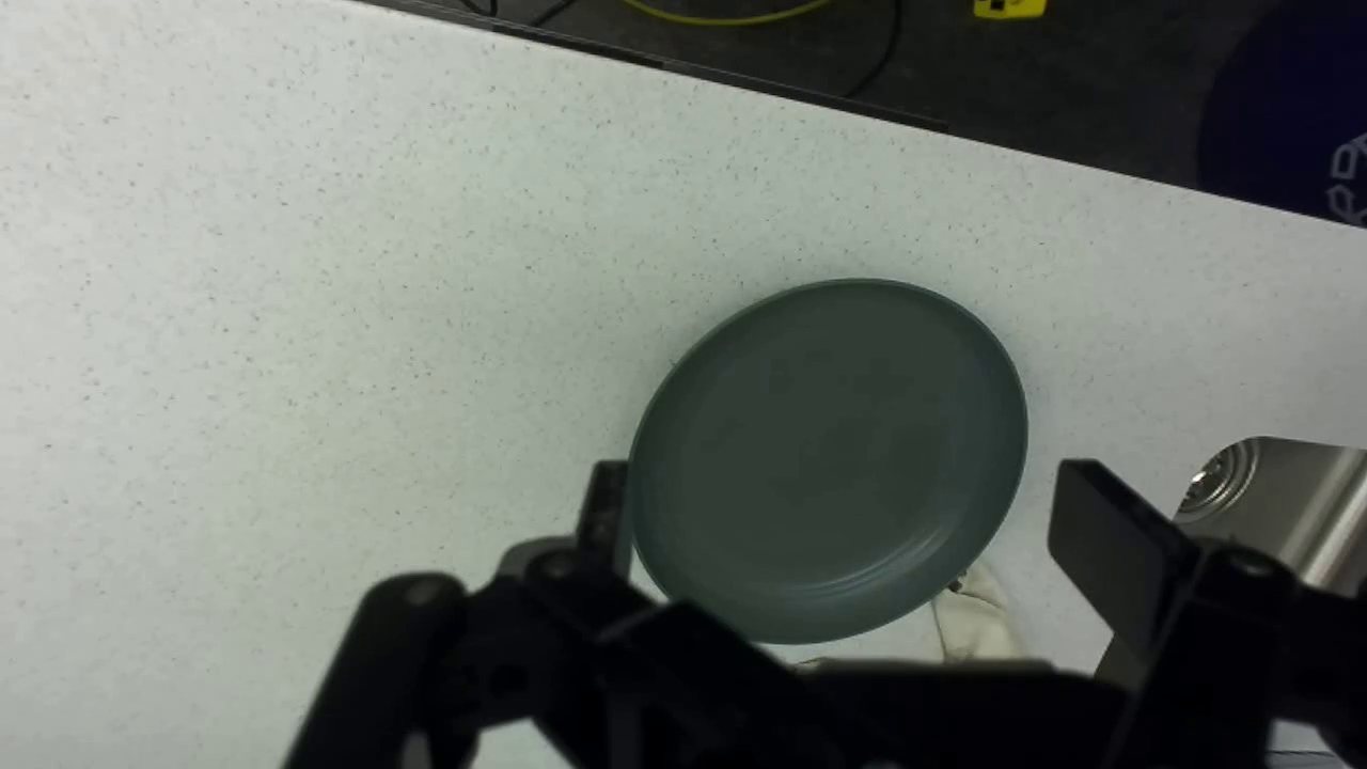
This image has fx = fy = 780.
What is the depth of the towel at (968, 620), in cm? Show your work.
Actual size ≈ 5.3 cm
Endpoints: (937, 632), (1007, 606)
Apparent size = √((1007 − 937)² + (632 − 606)²) = 75 px
Distance from the camera = focal length × actual size / apparent size = 780 × 5.3 / 75 = 55.1 cm
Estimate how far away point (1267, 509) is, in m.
0.832
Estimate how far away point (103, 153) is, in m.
0.374
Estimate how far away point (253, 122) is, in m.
0.379
